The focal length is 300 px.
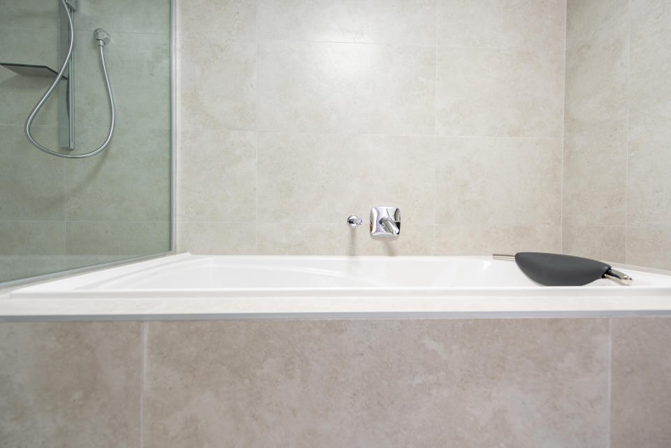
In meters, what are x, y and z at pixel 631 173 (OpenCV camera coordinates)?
(1.11, -0.19, 1.13)

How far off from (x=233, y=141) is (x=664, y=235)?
1664 mm

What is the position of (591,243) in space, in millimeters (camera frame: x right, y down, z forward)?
(1105, 84, 1303)

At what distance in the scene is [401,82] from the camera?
139 centimetres

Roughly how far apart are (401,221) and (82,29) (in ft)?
4.29

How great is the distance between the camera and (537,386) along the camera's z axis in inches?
21.2

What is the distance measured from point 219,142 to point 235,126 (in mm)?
102

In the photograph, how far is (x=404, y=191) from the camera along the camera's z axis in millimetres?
1403

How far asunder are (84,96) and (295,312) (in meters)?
0.98

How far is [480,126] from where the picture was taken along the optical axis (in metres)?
1.42

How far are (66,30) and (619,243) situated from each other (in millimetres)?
1999

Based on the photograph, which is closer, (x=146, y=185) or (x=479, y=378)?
(x=479, y=378)

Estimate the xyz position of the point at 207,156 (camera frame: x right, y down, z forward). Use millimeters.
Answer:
(-573, -301, 1356)

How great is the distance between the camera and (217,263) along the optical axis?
1.23 meters

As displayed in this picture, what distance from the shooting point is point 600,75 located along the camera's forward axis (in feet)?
4.15

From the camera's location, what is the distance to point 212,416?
52cm

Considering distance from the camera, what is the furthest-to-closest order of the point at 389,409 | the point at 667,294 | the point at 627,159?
the point at 627,159
the point at 667,294
the point at 389,409

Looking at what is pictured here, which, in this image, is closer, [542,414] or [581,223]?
[542,414]

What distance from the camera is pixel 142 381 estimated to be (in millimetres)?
513

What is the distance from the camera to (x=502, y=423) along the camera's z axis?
0.54 meters

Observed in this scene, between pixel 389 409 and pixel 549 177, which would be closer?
pixel 389 409

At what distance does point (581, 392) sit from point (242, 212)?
1247 millimetres

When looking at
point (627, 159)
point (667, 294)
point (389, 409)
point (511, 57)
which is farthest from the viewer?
point (511, 57)
